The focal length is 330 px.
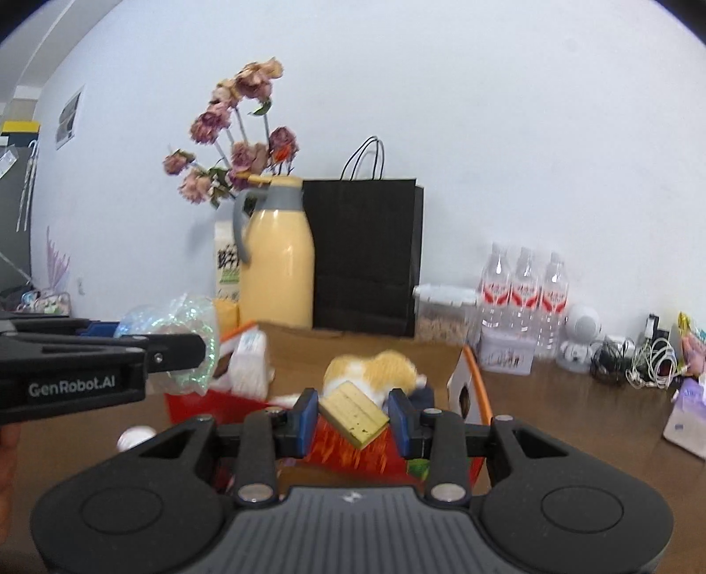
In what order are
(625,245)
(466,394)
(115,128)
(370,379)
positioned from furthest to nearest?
(115,128)
(625,245)
(466,394)
(370,379)

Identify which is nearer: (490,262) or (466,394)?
(466,394)

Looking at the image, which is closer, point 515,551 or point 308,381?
point 515,551

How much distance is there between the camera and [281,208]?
0.531 m

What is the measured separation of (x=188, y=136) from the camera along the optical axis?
0.837 m

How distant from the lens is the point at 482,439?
0.088m

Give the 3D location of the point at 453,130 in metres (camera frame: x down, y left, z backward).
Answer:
(-0.405, -0.214, -0.600)

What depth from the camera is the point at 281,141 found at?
0.545 metres

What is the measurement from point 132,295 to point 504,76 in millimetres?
1393

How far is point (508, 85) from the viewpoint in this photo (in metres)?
0.526

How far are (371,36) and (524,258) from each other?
25.77 inches

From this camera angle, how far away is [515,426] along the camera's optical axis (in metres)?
0.083

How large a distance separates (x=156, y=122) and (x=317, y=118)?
0.692 meters

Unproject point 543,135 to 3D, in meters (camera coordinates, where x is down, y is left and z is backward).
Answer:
(-0.390, -0.404, -0.532)

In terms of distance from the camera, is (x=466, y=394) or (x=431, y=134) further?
(x=431, y=134)

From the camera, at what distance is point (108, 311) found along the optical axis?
116.9 centimetres

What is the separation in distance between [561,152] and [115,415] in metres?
0.900

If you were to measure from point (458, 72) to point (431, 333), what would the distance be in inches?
23.08

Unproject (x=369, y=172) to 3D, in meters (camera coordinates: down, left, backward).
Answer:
(-0.326, -0.035, -0.683)

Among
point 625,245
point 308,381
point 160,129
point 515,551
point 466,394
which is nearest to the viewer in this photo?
point 515,551

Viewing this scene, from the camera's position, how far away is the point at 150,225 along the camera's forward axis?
966 mm

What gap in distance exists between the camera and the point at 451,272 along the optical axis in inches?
26.63

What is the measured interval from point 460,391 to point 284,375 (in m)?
0.256
